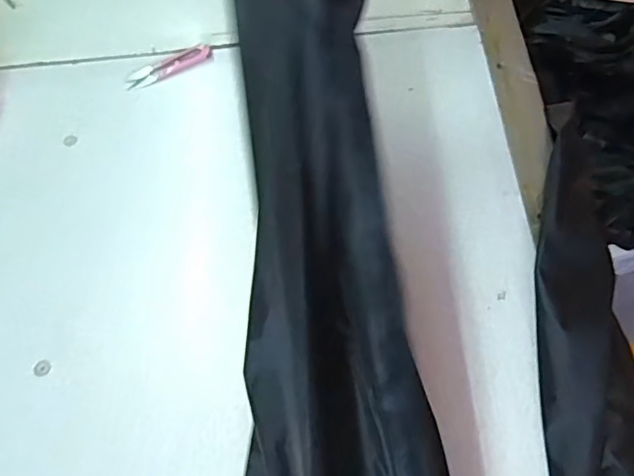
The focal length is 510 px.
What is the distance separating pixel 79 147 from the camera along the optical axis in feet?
1.866

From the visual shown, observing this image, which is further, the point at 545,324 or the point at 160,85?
the point at 160,85

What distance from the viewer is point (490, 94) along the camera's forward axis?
55.0 centimetres

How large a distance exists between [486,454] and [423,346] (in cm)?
9.9

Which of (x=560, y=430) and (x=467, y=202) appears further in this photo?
(x=467, y=202)

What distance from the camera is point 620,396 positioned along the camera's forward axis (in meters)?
0.419

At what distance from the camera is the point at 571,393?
0.404m

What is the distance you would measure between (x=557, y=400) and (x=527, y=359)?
0.140 feet

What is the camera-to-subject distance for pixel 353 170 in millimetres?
317

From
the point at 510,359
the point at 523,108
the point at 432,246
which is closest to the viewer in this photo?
the point at 510,359

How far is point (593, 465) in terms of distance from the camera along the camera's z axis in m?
0.382

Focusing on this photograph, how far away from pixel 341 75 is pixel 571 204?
0.952 ft

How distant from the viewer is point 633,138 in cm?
97.3

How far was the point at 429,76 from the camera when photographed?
22.31 inches

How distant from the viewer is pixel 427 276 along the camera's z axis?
47.2 cm

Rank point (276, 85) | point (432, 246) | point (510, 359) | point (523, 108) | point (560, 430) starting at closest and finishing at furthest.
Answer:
point (276, 85)
point (560, 430)
point (510, 359)
point (432, 246)
point (523, 108)

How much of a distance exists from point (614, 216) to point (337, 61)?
802 mm

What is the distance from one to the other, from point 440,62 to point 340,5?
0.912 feet

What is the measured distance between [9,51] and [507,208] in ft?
1.944

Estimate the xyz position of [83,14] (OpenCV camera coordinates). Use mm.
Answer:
(-280, -269, 640)

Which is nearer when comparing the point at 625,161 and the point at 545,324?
the point at 545,324

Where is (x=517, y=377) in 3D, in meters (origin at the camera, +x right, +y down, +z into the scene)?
(0.173, 0.120, 0.434)

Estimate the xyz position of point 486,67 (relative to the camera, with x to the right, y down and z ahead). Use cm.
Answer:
(19.0, -19.0, 56.4)
